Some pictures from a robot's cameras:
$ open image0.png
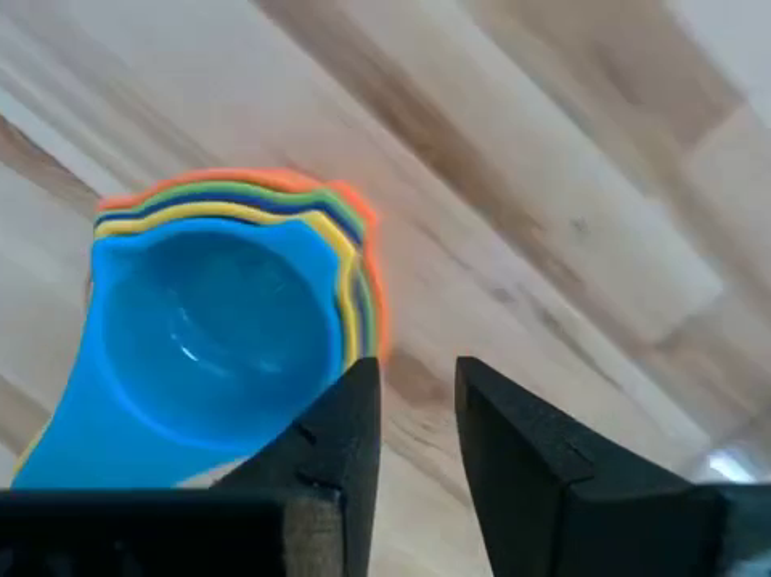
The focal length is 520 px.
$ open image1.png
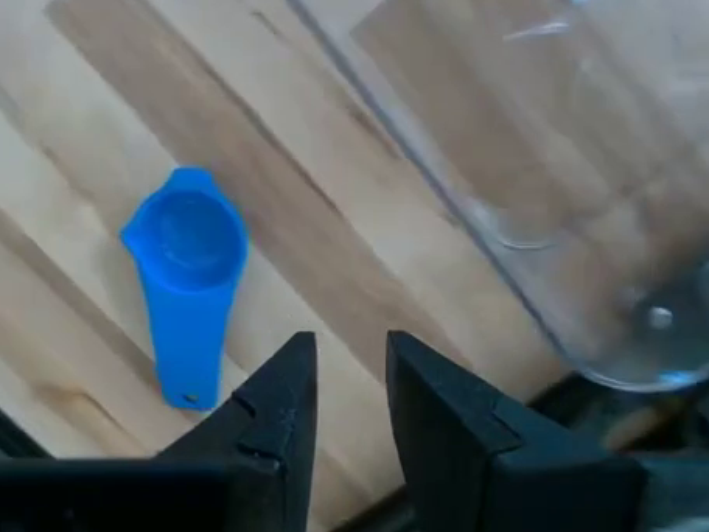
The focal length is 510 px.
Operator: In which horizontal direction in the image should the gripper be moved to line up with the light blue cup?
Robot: left
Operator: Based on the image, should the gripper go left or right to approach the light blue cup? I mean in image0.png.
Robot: left
